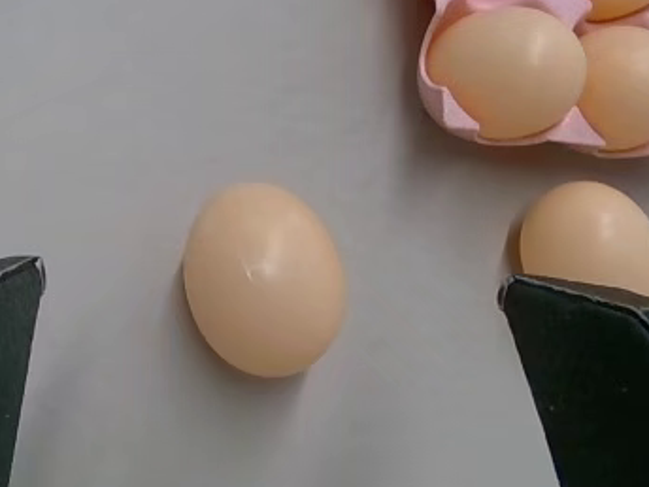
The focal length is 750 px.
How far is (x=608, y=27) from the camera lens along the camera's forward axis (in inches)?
10.14

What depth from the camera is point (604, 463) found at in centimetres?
8.3

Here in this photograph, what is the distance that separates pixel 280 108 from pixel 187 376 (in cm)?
8.7

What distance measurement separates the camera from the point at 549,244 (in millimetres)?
228

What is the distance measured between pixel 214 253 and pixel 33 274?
0.078 metres

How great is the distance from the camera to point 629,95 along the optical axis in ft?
0.765

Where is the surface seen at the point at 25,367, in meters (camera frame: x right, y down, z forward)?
(-0.039, 0.016, 0.094)

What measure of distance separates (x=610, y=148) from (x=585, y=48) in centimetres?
3.3

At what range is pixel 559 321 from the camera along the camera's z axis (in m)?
0.091

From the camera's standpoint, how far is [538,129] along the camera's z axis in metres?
0.223

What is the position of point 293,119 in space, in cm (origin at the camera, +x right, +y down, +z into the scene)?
(-1.0, -3.7, 22.4)

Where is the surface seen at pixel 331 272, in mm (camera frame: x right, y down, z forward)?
(1, 7, 176)

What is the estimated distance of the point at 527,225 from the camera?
0.237 m

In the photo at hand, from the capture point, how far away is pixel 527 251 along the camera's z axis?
0.233 m

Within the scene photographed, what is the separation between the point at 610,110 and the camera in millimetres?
233

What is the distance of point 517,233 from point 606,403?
0.171 metres

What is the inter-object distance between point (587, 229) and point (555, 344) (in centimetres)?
14.3
